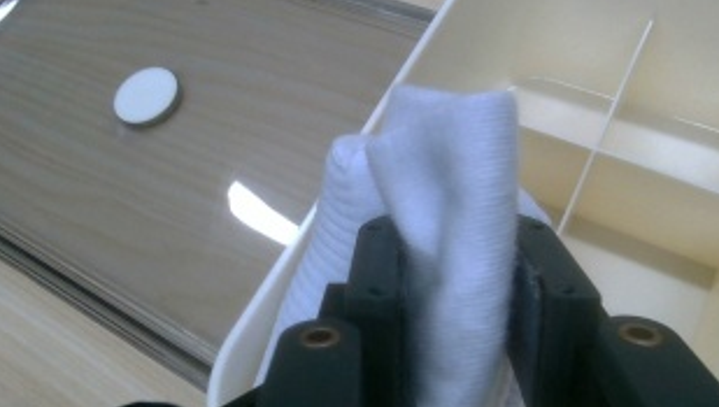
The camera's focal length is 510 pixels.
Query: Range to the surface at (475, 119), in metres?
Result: Its depth is about 0.081m.
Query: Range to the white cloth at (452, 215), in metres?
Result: Its depth is about 0.084m.
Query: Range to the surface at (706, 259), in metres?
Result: Its depth is about 0.175m.
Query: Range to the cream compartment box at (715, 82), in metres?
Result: Its depth is about 0.184m.
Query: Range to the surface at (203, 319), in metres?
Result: Its depth is about 0.217m.
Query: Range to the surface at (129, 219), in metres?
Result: Its depth is about 0.249m.
